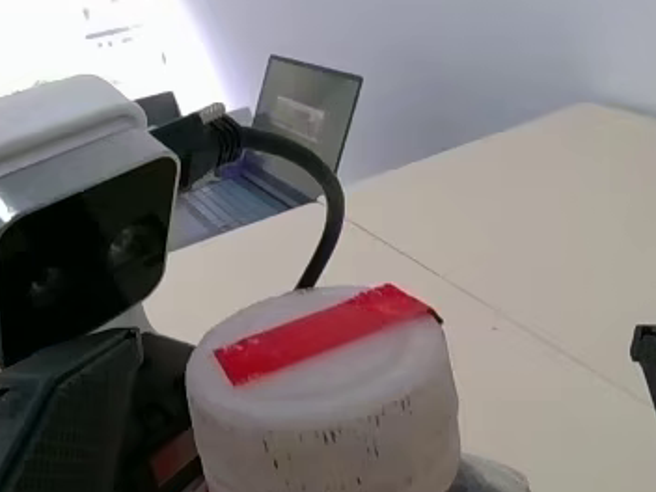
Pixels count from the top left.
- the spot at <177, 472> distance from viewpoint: 0.14 metres.
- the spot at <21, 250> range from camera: 0.12 metres.
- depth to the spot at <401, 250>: 0.62 metres.
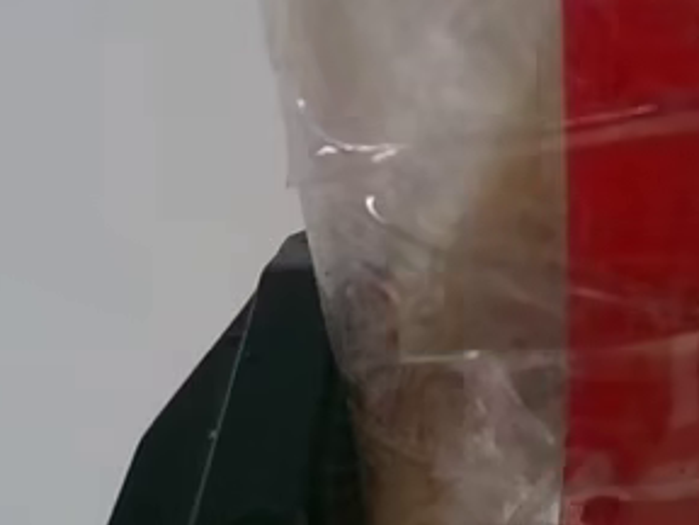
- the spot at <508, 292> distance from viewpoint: 0.06 metres.
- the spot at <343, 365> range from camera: 0.07 metres.
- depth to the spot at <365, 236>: 0.06 metres.
